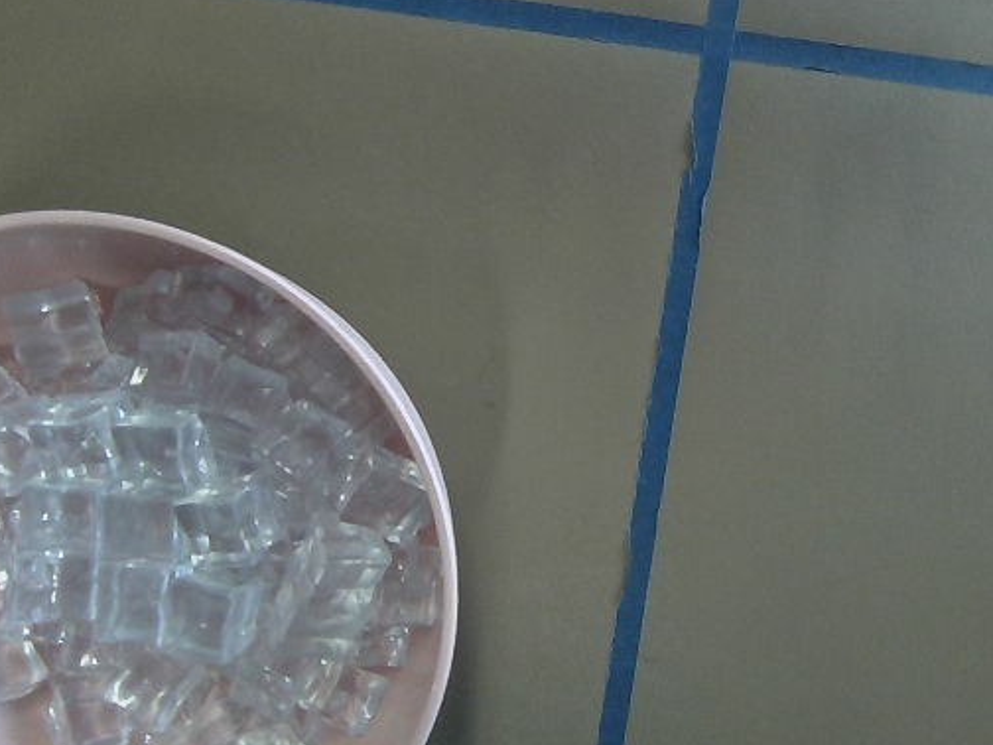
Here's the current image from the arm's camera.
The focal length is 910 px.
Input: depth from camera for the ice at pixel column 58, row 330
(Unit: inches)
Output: I'd say 11 inches.
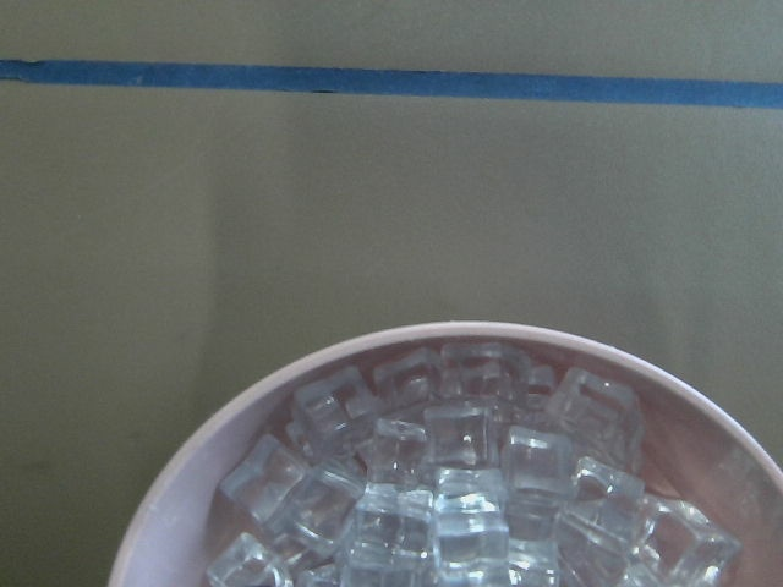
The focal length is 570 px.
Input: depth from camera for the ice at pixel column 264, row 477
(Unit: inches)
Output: I'd say 8 inches.
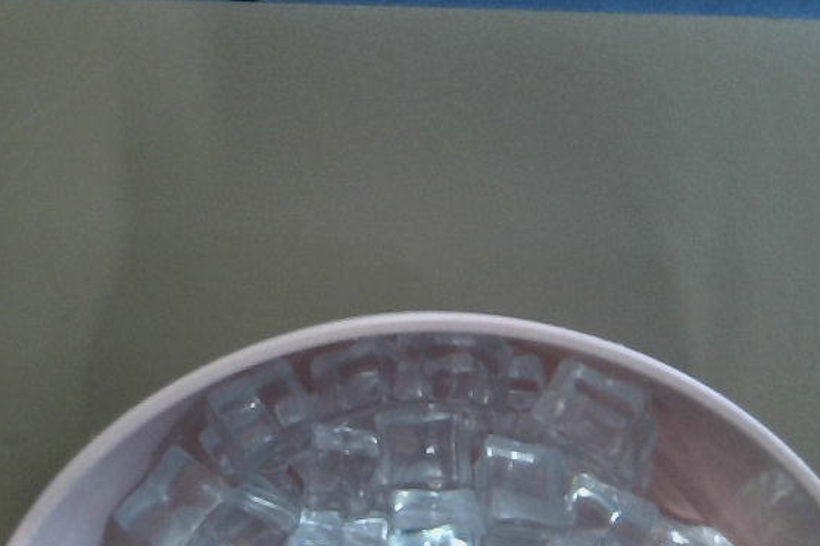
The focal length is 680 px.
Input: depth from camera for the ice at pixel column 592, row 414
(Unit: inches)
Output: I'd say 7 inches.
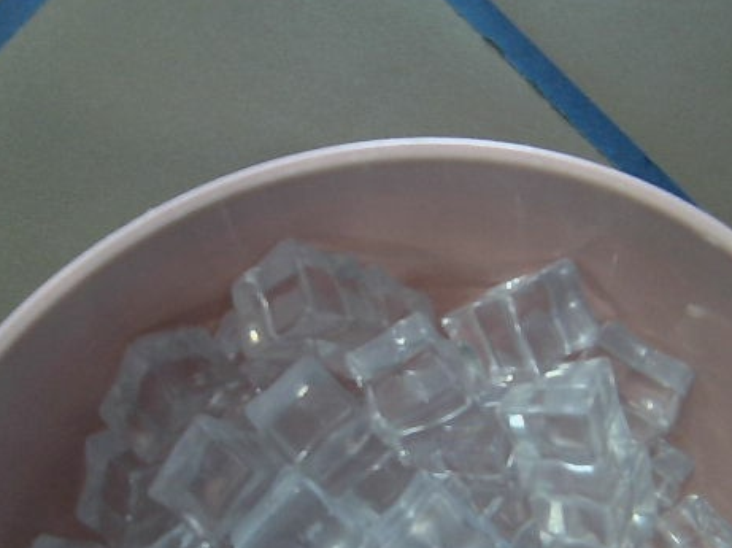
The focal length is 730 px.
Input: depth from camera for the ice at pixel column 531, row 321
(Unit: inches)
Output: I'd say 6 inches.
